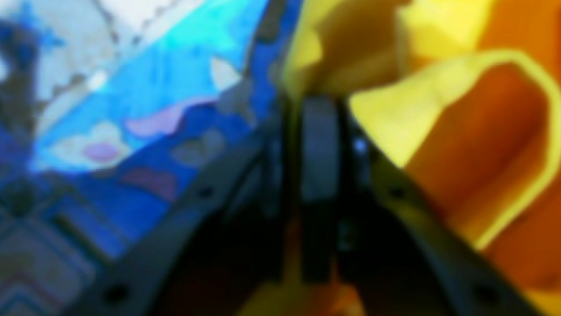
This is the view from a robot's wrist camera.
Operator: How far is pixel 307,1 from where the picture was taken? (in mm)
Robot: Depth: 116 mm.
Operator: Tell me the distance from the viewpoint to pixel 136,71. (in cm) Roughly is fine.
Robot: The camera is 11 cm from pixel 136,71.
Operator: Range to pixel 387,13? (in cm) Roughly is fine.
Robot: Pixel 387,13 sits about 12 cm away.
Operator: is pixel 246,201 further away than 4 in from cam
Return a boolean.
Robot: False
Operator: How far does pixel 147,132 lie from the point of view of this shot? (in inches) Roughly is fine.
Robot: That's 4 in.
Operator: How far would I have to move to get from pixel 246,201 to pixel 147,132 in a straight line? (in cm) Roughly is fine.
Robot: That's roughly 4 cm.
